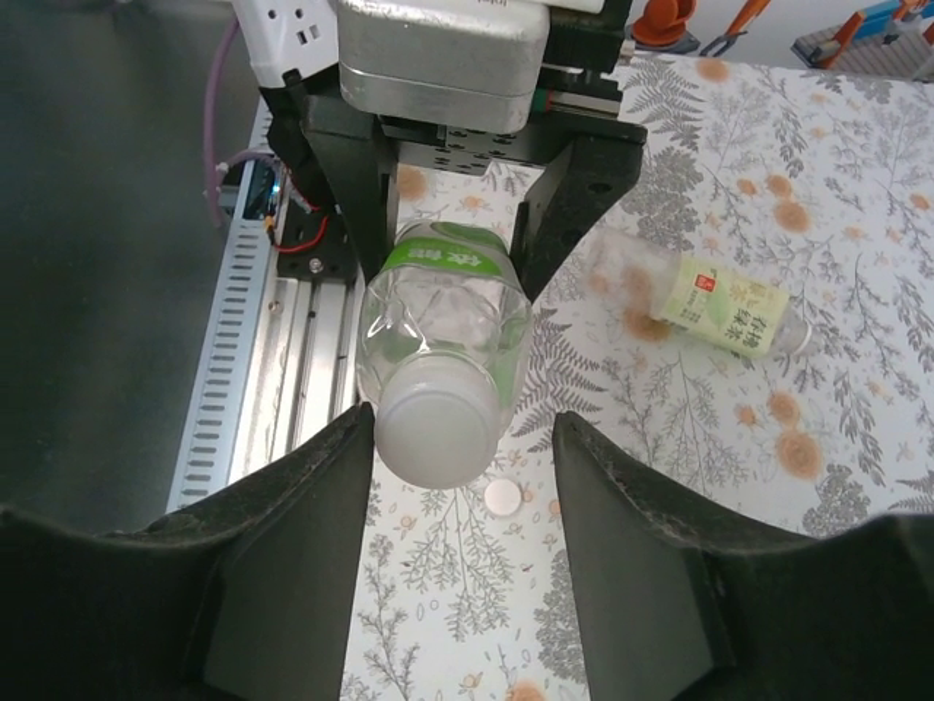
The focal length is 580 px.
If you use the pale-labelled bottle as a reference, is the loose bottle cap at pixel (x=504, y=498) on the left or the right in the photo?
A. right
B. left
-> B. left
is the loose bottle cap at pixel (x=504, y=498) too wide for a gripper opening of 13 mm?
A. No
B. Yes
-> B. Yes
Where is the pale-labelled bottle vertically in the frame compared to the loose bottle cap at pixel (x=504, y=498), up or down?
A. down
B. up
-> B. up
